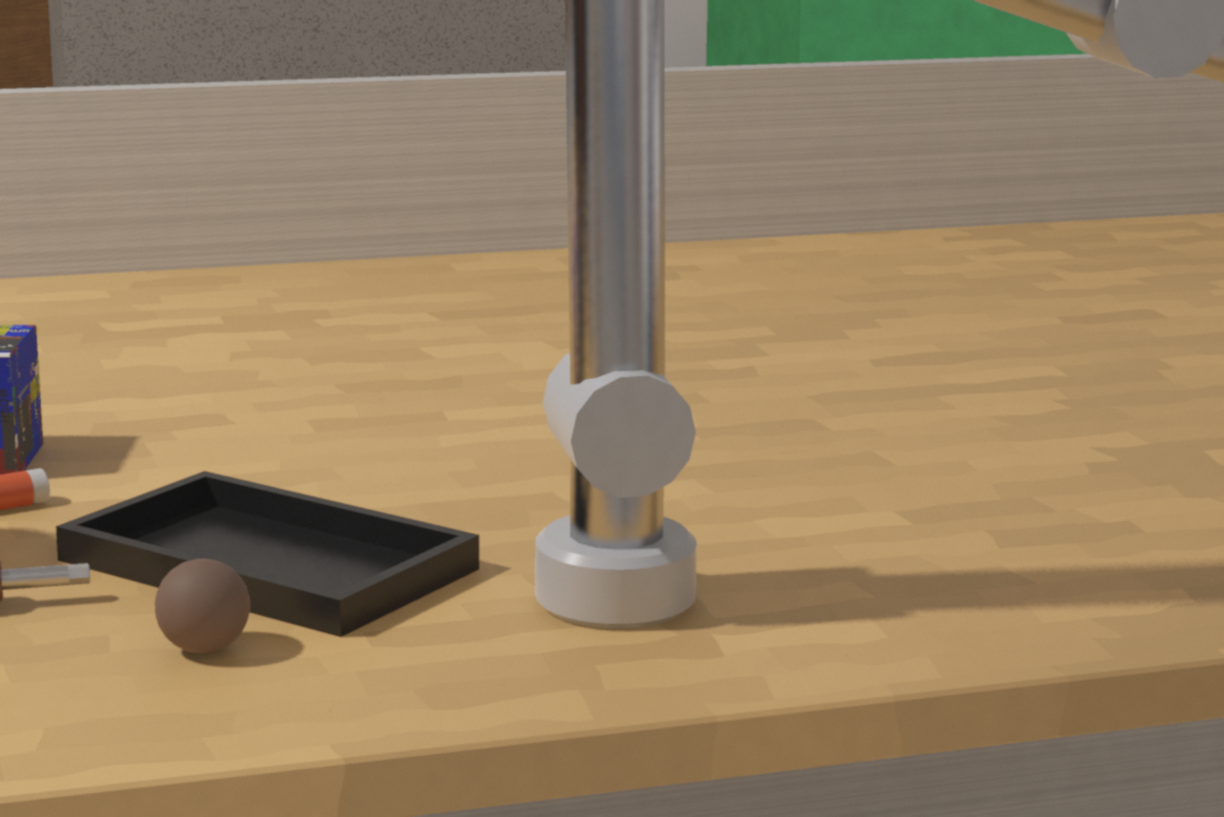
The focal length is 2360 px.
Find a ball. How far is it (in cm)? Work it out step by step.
Pixel: (202, 606)
Edge pixels: (155, 606), (250, 606)
Span in pixels = 250 − 155 = 95 px
True span ≈ 4.2 cm
Depth = focal length × true span ÷ span in pixels = 2360 × 4.2 ÷ 95 = 104.3 cm
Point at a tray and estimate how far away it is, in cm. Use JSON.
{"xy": [275, 548], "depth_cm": 119.8}
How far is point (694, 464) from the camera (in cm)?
135.1
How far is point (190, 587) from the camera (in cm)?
105.1
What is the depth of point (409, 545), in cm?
119.3
